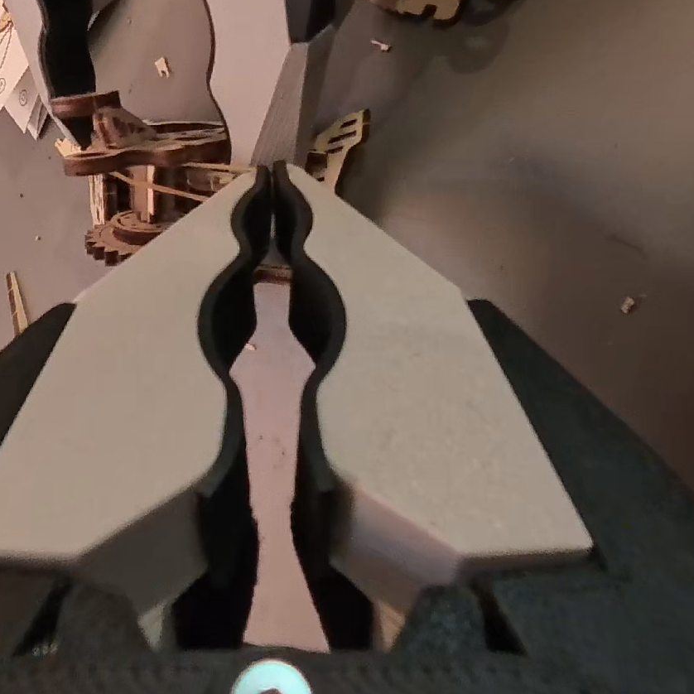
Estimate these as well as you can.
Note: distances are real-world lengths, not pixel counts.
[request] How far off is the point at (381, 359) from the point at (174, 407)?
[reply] The direct distance between the point at (174, 407) and the point at (381, 359) works out to 27 mm.
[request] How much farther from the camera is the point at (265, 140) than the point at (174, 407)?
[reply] Along the optical axis, the point at (265, 140) is offset behind the point at (174, 407) by 63 mm.
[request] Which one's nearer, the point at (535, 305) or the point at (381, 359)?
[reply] The nearer to the camera, of the point at (535, 305) and the point at (381, 359), is the point at (381, 359).
